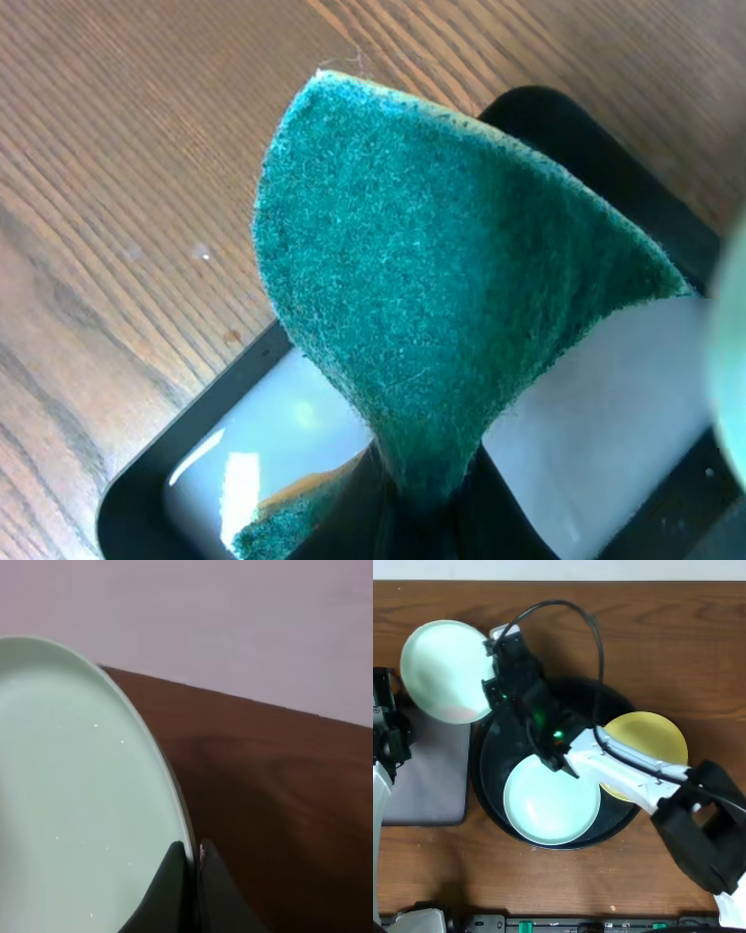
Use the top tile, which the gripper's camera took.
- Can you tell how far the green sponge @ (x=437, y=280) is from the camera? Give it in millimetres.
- That's 75 millimetres.
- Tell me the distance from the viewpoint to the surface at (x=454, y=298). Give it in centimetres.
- It's 7.4 centimetres away.
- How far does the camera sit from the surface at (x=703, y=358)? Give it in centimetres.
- Close to 23.1 centimetres.
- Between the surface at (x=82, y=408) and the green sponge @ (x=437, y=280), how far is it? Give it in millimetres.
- Roughly 239 millimetres in a straight line.
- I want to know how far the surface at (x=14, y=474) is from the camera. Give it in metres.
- Its depth is about 0.252 metres.
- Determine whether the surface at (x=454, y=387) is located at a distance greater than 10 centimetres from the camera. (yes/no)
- No.
